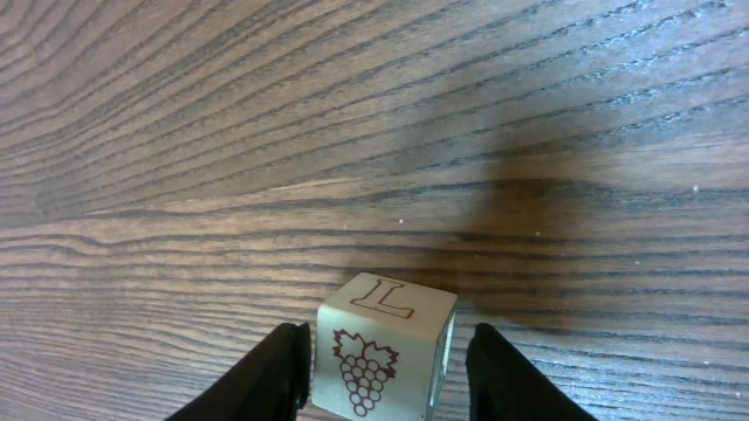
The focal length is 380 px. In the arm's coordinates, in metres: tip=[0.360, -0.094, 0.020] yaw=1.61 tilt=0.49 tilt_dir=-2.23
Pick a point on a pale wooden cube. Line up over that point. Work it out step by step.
Pale wooden cube: at (386, 317)
Going straight down, the gripper lands at: (372, 346)
Error right in the picture ≈ 0.003 m
Error up in the picture ≈ 0.007 m
Picture right, in the arm's axes = (cos(yaw), sin(yaw)) = (cos(1.61), sin(1.61)) = (-0.039, 0.999)
Picture up, in the arm's axes = (-sin(yaw), cos(yaw)) = (-0.999, -0.039)
Move = error right · picture right + error up · picture up = 0.003 · (-0.039, 0.999) + 0.007 · (-0.999, -0.039) = (-0.007, 0.003) m
Goal = tip + move = (0.360, -0.094) + (-0.007, 0.003) = (0.353, -0.091) m
Distance to move = √((-0.007)² + 0.003²) = 0.008 m
Lined up already (within 0.02 m)? 0.008 < 0.02, so yes
